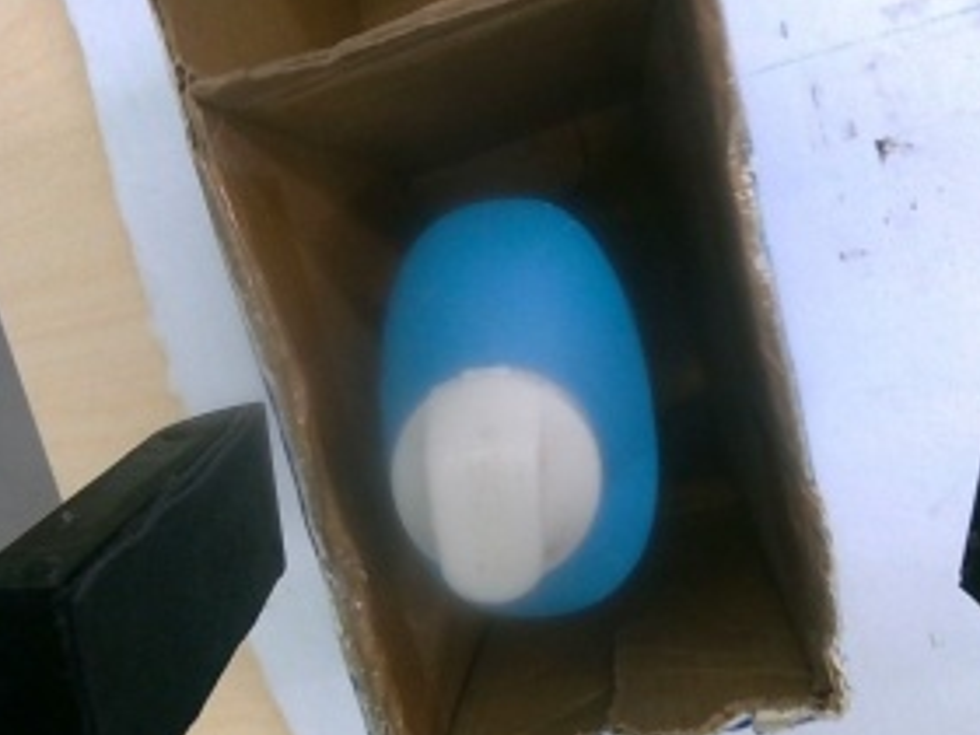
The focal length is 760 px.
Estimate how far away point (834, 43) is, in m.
0.283
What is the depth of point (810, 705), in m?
0.141
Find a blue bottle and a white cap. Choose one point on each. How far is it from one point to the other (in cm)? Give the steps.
Blue bottle: pixel (523, 383), depth ~ 11.7 cm
White cap: pixel (495, 481), depth ~ 10.7 cm
Difference across the image ~ 1.4 cm
Depth difference = 11.7 - 10.7 = 1.0 cm
Distance = sqrt(difference across the image**2 + depth difference**2) = sqrt(1.4**2 + 1.0**2) = 1.7 cm
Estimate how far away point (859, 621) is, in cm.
31.0
